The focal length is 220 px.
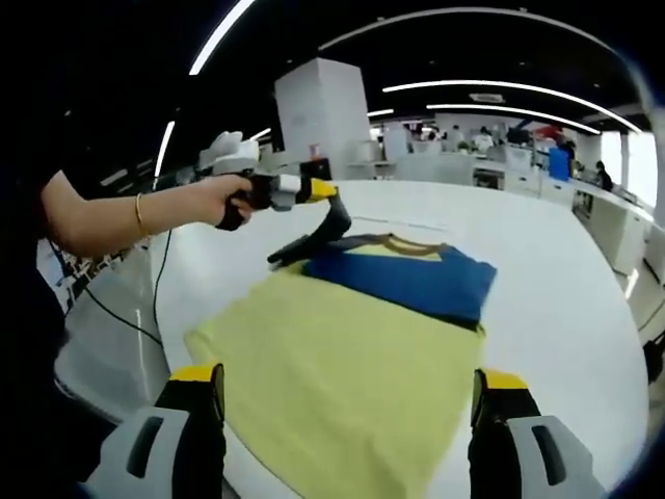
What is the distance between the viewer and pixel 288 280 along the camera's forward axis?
1.245 ft

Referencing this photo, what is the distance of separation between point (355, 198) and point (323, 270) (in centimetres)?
56.0

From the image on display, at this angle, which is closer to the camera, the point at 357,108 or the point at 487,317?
the point at 487,317

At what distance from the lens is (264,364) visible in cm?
22.6

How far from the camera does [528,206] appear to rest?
0.579 meters

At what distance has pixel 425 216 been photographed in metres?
0.562

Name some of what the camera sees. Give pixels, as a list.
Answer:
- white round-edged table (583, 313)

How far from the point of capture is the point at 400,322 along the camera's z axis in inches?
10.07

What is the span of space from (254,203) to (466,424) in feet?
1.120

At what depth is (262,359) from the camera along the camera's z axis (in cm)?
23.3

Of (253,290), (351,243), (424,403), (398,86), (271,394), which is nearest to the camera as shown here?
(424,403)

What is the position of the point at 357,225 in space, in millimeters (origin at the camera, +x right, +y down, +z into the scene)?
(34, -112, 573)

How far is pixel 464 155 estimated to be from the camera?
35.36 inches

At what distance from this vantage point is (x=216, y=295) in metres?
0.370

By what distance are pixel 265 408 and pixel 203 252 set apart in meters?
0.613

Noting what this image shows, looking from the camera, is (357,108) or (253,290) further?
(357,108)

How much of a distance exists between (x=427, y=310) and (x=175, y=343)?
0.384 metres

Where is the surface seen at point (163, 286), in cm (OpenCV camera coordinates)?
(-49.3, 5.1, 44.8)
